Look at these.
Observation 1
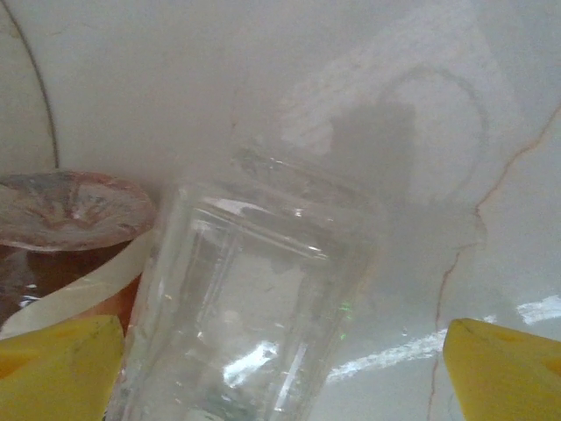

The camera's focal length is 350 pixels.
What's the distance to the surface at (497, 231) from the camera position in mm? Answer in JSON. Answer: {"value_mm": 114}
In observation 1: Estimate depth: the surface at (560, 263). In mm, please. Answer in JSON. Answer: {"value_mm": 111}
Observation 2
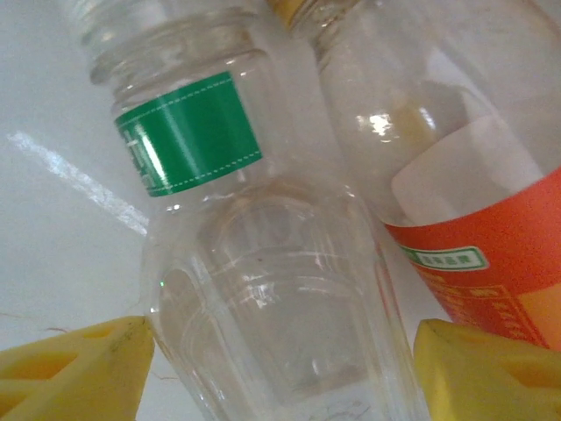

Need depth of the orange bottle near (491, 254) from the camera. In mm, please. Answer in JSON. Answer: {"value_mm": 73}
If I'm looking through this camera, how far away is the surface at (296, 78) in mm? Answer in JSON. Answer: {"value_mm": 110}
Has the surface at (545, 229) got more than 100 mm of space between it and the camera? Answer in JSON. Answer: {"value": false}
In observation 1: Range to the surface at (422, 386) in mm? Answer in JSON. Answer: {"value_mm": 131}
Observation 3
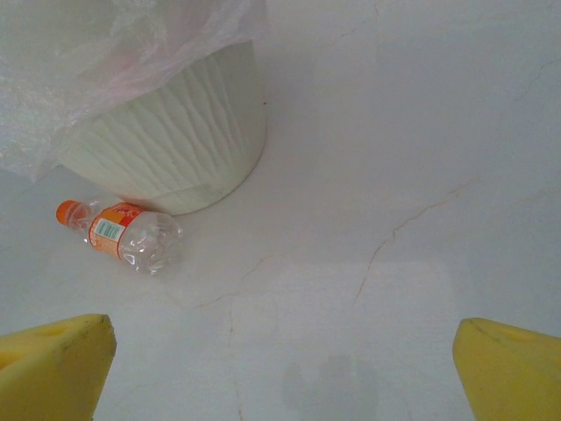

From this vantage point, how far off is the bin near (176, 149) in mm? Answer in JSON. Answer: {"value_mm": 293}
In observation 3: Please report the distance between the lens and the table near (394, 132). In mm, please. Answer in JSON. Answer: {"value_mm": 405}
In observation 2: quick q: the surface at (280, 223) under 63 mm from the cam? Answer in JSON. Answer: {"value": false}
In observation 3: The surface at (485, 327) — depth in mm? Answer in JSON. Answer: {"value_mm": 83}
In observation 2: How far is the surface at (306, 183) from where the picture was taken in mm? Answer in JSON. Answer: {"value_mm": 130}
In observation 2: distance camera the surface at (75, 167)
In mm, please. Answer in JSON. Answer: {"value_mm": 113}
